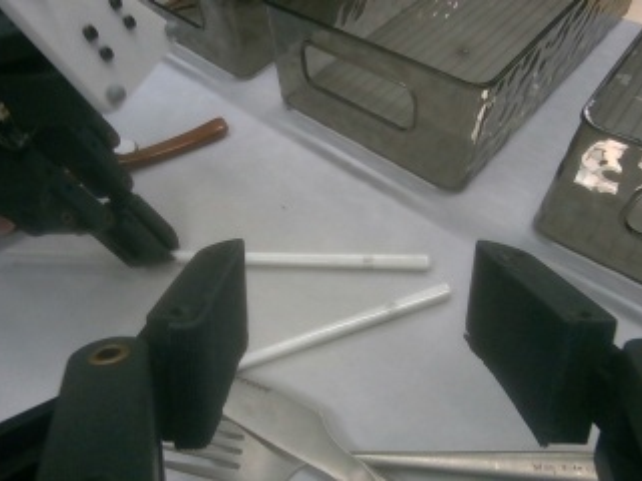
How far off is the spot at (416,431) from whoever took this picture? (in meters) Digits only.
0.188
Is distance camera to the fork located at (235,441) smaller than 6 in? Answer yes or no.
No.
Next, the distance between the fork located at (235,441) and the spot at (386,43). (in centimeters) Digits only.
30.8
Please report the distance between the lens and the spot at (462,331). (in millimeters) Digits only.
212
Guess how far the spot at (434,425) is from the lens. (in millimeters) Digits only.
189
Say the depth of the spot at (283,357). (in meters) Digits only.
0.212
